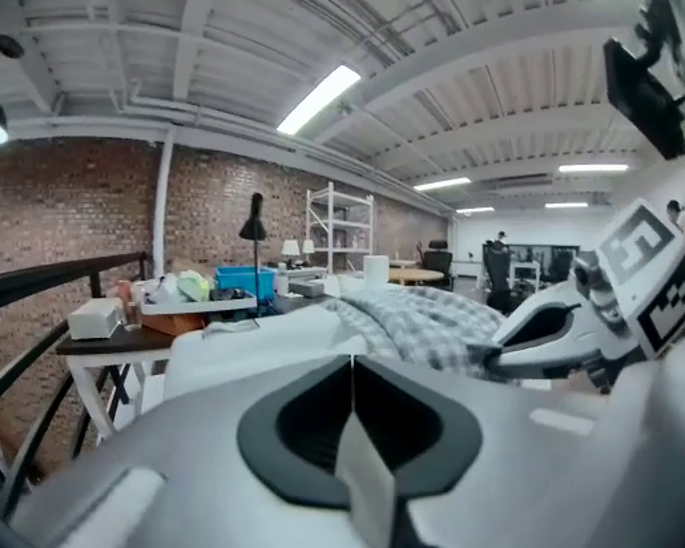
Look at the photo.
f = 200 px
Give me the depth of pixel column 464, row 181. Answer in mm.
~3295 mm
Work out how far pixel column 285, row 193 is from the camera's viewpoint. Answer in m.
~2.996 m
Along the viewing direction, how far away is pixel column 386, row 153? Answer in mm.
~3495 mm
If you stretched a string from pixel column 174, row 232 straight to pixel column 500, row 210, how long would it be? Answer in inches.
~268.6 in
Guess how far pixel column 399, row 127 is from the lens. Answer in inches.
~104.1 in
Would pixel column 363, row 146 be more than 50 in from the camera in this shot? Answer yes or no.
Yes
